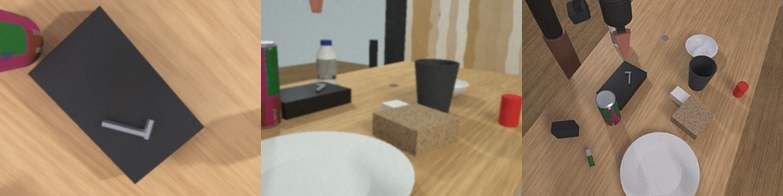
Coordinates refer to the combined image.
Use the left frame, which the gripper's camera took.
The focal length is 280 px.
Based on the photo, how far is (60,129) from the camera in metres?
0.315

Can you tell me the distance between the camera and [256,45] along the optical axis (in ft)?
0.985

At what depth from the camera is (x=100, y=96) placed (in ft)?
0.907

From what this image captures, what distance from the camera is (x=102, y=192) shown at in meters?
0.329

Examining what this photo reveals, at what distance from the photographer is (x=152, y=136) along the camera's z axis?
28.4 centimetres

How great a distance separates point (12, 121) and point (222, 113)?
23.1 cm

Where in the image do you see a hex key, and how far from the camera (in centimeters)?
(131,129), 27.6 centimeters

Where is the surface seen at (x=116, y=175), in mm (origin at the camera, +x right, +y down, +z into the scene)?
(-16, 89, 326)

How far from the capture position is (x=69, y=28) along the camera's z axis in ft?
0.970

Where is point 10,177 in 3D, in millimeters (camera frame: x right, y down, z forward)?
(-137, 92, 325)

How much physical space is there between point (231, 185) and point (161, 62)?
0.167m

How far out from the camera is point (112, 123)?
27.6 centimetres

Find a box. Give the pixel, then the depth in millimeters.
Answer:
(115, 94), 276 millimeters

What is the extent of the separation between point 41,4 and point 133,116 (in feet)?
0.478

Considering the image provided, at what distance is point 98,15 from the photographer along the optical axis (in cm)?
26.3
